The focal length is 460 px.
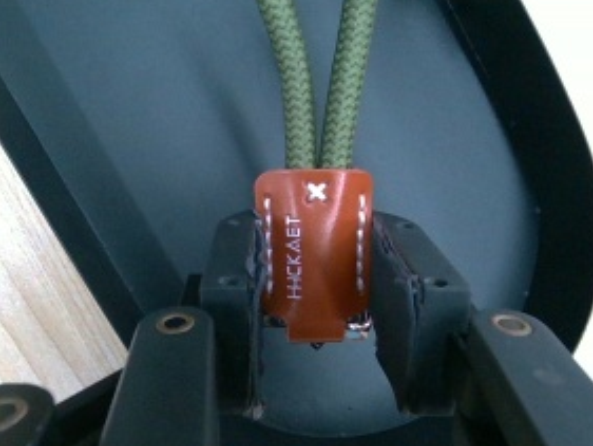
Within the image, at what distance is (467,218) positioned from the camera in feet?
0.57

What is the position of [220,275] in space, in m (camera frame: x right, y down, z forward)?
(-0.013, 0.009, 0.077)

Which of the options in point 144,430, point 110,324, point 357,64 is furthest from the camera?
point 110,324

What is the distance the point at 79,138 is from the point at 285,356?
10.4 centimetres

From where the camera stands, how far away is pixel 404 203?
0.556 ft

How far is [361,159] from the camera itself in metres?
0.17

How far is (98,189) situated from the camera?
0.15 m

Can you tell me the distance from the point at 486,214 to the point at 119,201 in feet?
0.44

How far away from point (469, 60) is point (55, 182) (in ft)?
0.50

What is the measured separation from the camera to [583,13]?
179 millimetres

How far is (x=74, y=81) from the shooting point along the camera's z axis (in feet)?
0.50

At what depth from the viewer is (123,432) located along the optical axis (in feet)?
0.16

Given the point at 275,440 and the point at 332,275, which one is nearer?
the point at 332,275

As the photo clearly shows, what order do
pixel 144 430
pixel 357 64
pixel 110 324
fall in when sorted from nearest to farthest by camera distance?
pixel 144 430
pixel 357 64
pixel 110 324

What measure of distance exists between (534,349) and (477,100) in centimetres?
12.7

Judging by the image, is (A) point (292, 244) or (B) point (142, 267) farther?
(B) point (142, 267)

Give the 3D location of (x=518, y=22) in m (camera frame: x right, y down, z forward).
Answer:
(0.069, -0.063, 0.146)

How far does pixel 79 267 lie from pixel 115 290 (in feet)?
0.05

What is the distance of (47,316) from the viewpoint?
154 mm

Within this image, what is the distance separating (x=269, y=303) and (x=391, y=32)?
4.61 inches

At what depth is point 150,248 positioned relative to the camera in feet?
0.52

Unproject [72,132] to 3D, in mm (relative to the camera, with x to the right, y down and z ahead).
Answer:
(-76, -31, 153)
